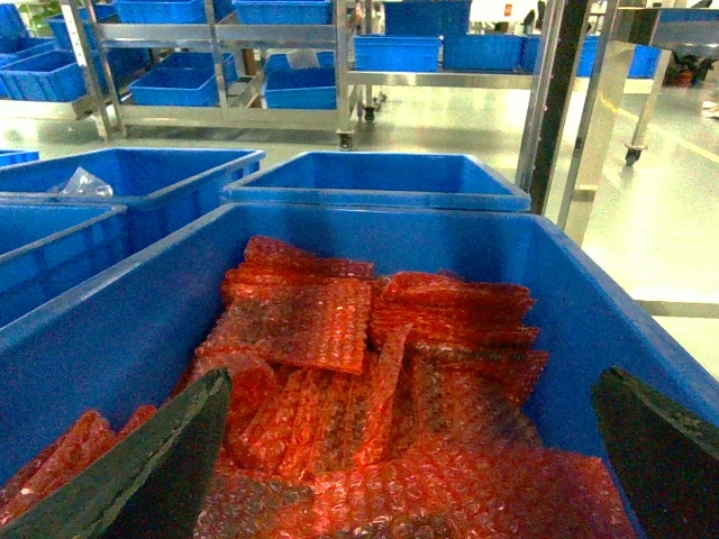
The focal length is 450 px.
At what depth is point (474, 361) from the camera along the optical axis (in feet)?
1.274

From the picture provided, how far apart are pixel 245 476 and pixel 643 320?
0.242 metres

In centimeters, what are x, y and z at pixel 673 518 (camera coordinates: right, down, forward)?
(5.4, 4.2, 7.9)

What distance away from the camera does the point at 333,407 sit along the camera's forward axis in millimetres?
313

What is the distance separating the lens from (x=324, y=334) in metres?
0.376

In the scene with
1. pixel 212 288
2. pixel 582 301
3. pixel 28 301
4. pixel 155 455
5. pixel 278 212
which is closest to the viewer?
pixel 155 455

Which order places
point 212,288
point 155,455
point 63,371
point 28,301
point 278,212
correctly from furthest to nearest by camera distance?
point 278,212 → point 212,288 → point 28,301 → point 63,371 → point 155,455

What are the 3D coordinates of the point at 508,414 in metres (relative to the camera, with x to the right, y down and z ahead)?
(0.113, 0.110, 0.360)

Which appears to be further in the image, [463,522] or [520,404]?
[520,404]

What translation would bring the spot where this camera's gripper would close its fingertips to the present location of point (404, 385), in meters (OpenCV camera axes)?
(0.021, 0.062, 0.253)

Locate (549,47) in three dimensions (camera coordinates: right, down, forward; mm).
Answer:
(267, -337, 659)

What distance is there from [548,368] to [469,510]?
0.629 ft

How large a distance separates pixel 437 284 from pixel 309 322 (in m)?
0.124

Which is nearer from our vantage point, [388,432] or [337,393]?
[388,432]

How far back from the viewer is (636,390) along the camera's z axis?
9.2 cm

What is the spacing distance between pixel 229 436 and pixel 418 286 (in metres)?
0.214

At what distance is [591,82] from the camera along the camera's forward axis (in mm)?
673

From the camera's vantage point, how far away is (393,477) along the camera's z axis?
0.236 metres

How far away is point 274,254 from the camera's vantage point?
18.74 inches

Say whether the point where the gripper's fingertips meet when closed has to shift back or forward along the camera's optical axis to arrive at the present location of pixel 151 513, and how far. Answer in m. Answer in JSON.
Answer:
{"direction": "back", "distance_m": 0.032}

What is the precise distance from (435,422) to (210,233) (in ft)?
0.906

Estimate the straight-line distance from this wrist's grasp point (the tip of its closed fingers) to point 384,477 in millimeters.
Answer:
160

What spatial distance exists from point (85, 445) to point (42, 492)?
0.101ft

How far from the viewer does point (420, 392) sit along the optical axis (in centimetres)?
34.6

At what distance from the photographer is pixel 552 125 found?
27.83 inches

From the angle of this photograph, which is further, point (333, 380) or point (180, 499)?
point (333, 380)

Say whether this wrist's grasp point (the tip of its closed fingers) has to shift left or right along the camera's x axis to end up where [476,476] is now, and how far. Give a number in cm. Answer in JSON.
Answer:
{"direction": "right", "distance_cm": 4.7}
